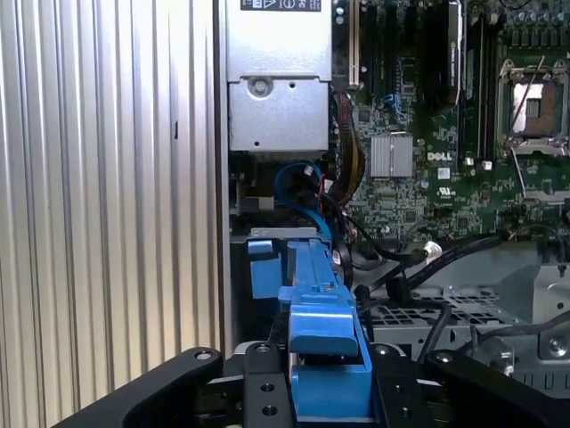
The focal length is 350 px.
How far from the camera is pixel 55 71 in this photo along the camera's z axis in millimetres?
372

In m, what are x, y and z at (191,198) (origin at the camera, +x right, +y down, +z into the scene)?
(-0.104, -0.021, 0.387)

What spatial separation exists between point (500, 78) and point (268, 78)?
0.282 metres

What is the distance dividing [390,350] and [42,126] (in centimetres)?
42.0

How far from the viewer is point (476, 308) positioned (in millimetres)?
350

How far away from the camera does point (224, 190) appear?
8.67 inches

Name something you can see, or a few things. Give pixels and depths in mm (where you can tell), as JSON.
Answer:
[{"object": "blue carrier", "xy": [325, 334], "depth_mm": 105}, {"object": "blue cable", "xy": [297, 178]}]

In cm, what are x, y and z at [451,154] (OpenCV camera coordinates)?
(17.6, -6.7, 37.1)

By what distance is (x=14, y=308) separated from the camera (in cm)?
39.3

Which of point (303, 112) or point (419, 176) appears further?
point (419, 176)

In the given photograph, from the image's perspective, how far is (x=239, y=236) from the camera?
0.249 meters

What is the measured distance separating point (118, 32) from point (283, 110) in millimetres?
266

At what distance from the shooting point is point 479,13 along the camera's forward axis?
1.138 feet

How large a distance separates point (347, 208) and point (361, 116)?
0.096 metres

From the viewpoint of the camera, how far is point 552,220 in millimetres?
380

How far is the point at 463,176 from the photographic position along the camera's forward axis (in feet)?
1.228

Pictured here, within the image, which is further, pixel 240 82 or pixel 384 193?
pixel 384 193

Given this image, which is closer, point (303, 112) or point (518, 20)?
point (303, 112)
